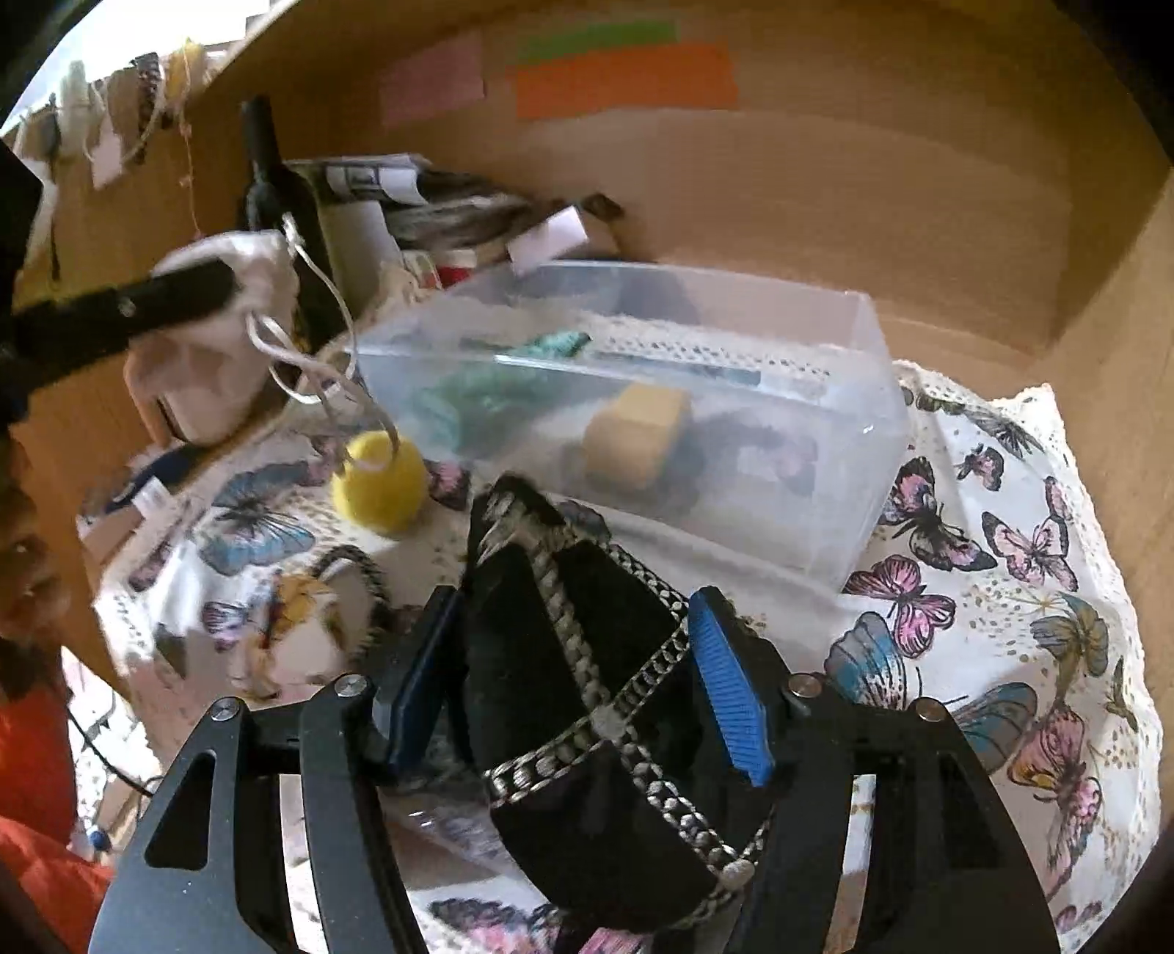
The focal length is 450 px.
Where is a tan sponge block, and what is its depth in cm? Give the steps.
Location: (638, 434)
Edge pixels: (593, 415), (673, 457)
Size in the image = sqrt((673 - 593)^2 + (457 - 415)^2) = 90 px
Actual size: about 3.3 cm
Depth = focal length * actual size / size in the image = 450 * 3.3 / 90 = 16.5 cm
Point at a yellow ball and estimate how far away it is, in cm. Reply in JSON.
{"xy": [377, 481], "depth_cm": 18.5}
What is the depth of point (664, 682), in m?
0.096
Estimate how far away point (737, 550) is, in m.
0.172
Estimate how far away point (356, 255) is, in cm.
34.7
